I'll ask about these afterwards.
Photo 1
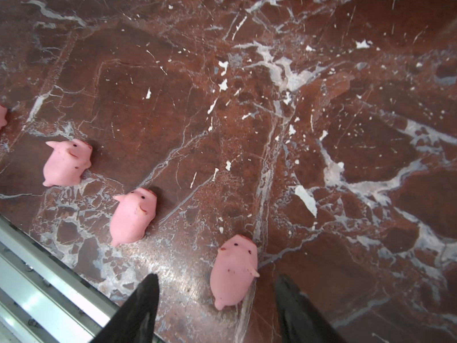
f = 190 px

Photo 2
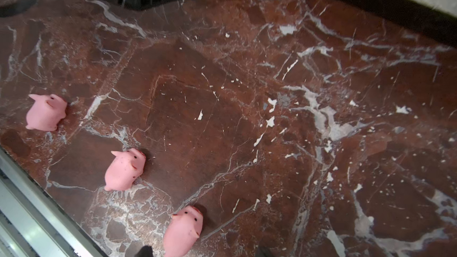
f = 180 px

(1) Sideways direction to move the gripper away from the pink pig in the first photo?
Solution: right
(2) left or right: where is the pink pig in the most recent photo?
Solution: left
